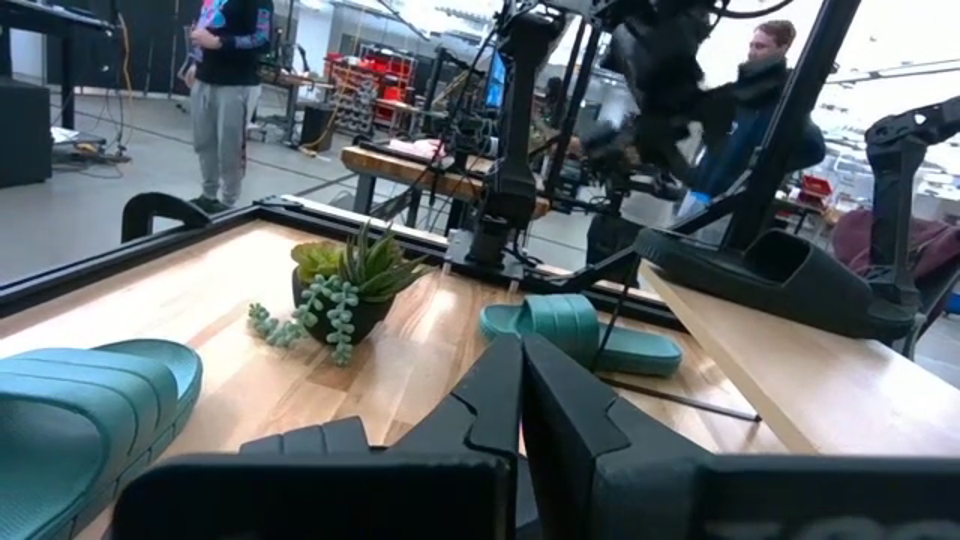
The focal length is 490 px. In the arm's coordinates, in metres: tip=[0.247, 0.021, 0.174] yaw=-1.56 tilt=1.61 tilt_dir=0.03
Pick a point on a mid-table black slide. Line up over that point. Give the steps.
Mid-table black slide: pixel (300, 441)
Going straight down, the gripper lands: below the picture
Gap right in the picture ≈ -0.083 m
Gap up in the picture ≈ 0.136 m
Picture right, in the arm's axes = (cos(yaw), sin(yaw)) = (cos(-1.56), sin(-1.56)) = (0.011, -1.000)
Picture up, in the arm's axes = (-sin(yaw), cos(yaw)) = (1.000, 0.011)
Move = gap right × picture right + gap up × picture up = -0.083 × (0.011, -1.000) + 0.136 × (1.000, 0.011) = (0.135, 0.084) m
Goal = tip + move = (0.247, 0.021) + (0.135, 0.084) = (0.382, 0.105) m
Length of the move = √(0.135² + 0.084²) = 0.159 m
Already lined up (within 0.02 m)? 0.159 ≥ 0.02, so no
